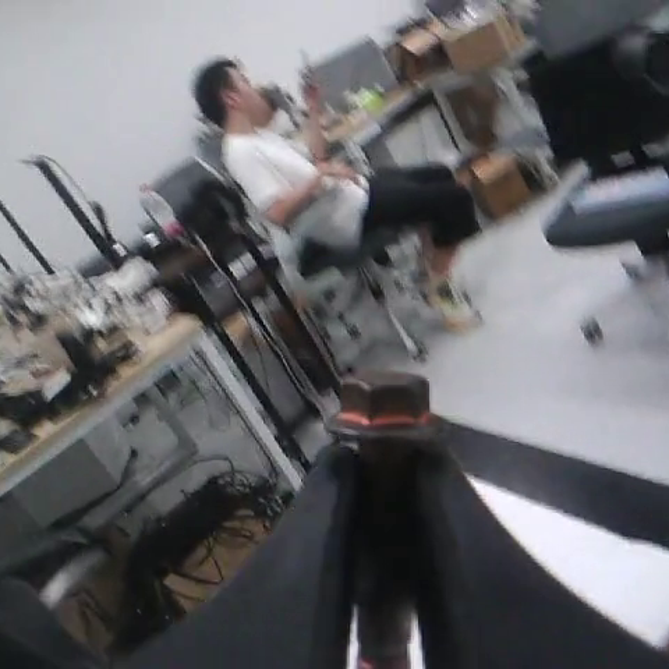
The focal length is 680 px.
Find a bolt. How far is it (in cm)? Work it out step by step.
Position in the image: (382, 420)
Edge pixels: (340, 401), (428, 401)
Size in pixels = 428 − 340 = 88 px
Actual size ≈ 1.5 cm
Depth = focal length × actual size / size in pixels = 680 × 1.5 / 88 = 11.6 cm
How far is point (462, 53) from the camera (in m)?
3.525
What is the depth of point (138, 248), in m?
2.272
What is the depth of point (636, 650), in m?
0.062
